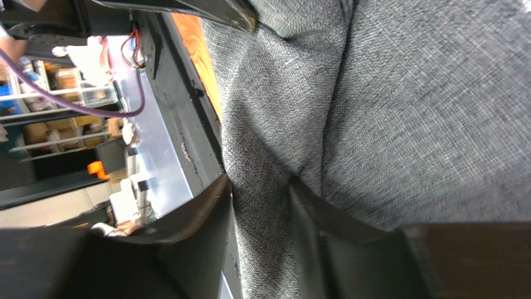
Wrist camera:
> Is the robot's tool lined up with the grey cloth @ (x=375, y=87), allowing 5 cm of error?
no
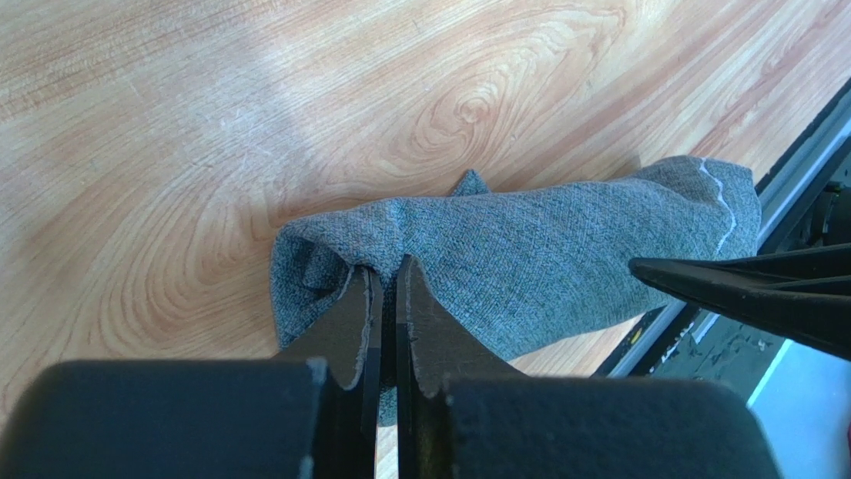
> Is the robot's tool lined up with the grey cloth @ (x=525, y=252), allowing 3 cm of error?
no
